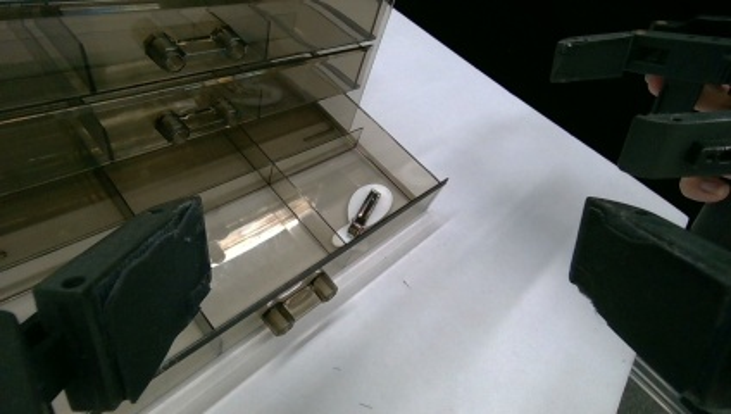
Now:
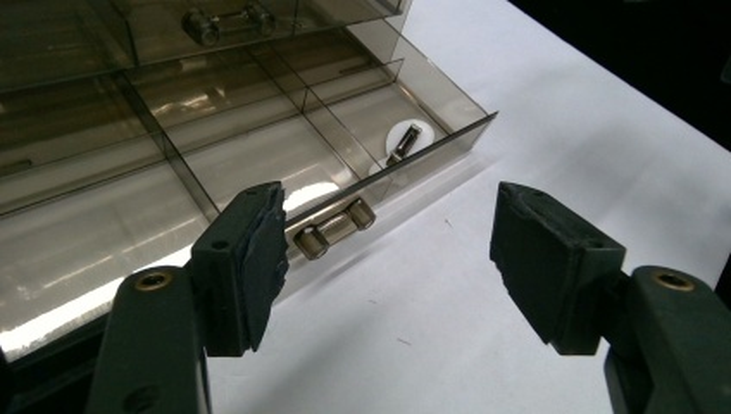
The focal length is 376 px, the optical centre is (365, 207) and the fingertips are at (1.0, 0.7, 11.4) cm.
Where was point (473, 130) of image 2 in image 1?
[428, 196]
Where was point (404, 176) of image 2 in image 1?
[365, 243]
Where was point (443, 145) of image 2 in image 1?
[401, 214]
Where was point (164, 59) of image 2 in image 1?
[137, 154]
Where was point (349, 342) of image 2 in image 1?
[315, 410]
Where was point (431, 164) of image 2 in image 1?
[390, 228]
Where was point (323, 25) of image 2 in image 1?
[286, 107]
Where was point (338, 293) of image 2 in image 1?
[304, 363]
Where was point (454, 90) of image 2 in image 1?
[407, 157]
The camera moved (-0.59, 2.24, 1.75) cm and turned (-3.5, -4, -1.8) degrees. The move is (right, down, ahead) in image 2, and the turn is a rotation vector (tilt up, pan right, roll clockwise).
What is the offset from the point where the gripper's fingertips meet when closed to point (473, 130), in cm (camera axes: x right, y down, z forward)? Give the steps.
Same point in image 1: (428, 196)
Lens distortion: small
With the camera's turn undone = (428, 196) rotated by (3.5, 4, 1.8) degrees = (456, 175)
Shift in y = 175 − 130 = 45 px
Pixels from centre = 175 − 207 = -32 px
Depth = (focal length × move down − pixels from centre × move ahead) / shift = (376 × 2.24 − (-32) × 1.75) / 45 = (842.24 − (-56)) / 45 = 898.24 / 45 = 20.0 cm
Right of the camera = (x − centre x) × depth / focal length = (473 − 365) × 20.0 / 376 = 5.7 cm
Down from the camera = (y − centre y) × depth / focal length = (130 − 207) × 20.0 / 376 = -4.1 cm
From the fingertips = (right, down, depth) − fingertips = (5.7, -4.1, 20.0) − (1.0, 0.7, 11.4) = (4.7, -4.8, 8.6) cm
Between the fingers? no
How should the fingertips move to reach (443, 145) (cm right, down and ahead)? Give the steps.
Same point in image 1: (401, 214)
Lens distortion: small
With the camera's turn undone = (401, 214) rotated by (3.5, 4, 1.8) degrees = (428, 193)
Shift in y = 193 − 145 = 48 px
Pixels from centre = 193 − 207 = -14 px
Depth = (focal length × move down − pixels from centre × move ahead) / shift = (376 × 2.24 − (-14) × 1.75) / 48 = (842.24 − (-24.5)) / 48 = 866.74 / 48 = 18.1 cm
Right of the camera = (x − centre x) × depth / focal length = (443 − 365) × 18.1 / 376 = 3.8 cm
Down from the camera = (y − centre y) × depth / focal length = (145 − 207) × 18.1 / 376 = -3.0 cm
From the fingertips = (right, down, depth) − fingertips = (3.8, -3.0, 18.1) − (1.0, 0.7, 11.4) = (2.8, -3.7, 6.7) cm
Between the fingers? no
